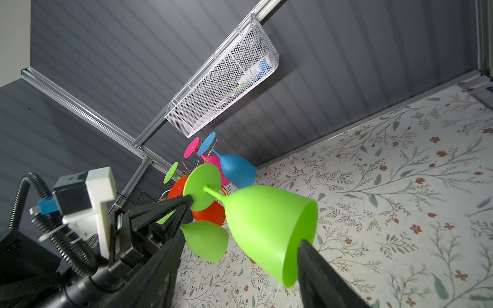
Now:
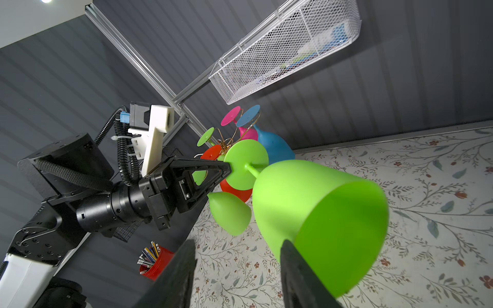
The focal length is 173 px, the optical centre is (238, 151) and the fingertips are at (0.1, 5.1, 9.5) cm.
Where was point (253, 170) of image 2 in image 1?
[213, 192]
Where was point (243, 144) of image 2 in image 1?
[199, 170]
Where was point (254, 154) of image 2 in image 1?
[209, 176]
